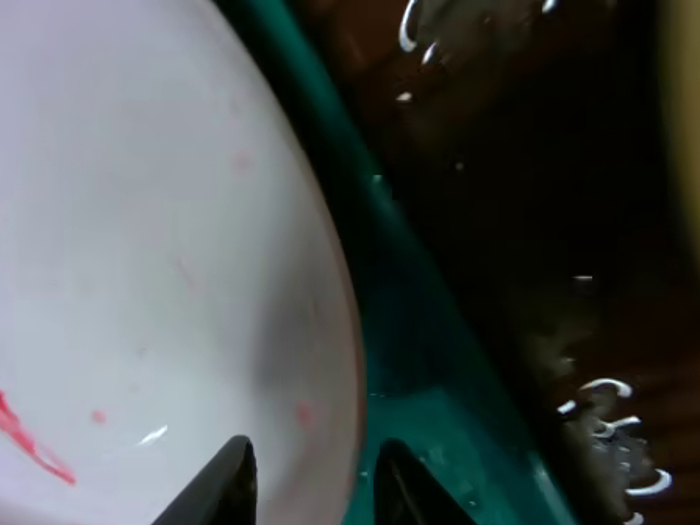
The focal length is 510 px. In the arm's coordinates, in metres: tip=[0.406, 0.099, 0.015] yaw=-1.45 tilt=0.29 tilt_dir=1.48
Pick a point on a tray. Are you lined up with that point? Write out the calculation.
Tray: at (442, 422)
Where the gripper would land: (334, 413)
Offset right in the picture ≈ 0.022 m
Offset up in the picture ≈ 0.000 m
Picture right, in the arm's axes = (cos(yaw), sin(yaw)) = (cos(-1.45), sin(-1.45)) = (0.121, -0.993)
Picture up, in the arm's axes = (-sin(yaw), cos(yaw)) = (0.993, 0.121)
Move = offset right × picture right + offset up × picture up = 0.022 × (0.121, -0.993) + 0.000 × (0.993, 0.121) = (0.003, -0.022) m
Goal = tip + move = (0.406, 0.099) + (0.003, -0.022) = (0.409, 0.077) m
Distance to move = √(0.003² + (-0.022)²) = 0.022 m
Lined up (within 0.02 m)? 0.022 ≥ 0.02, so no
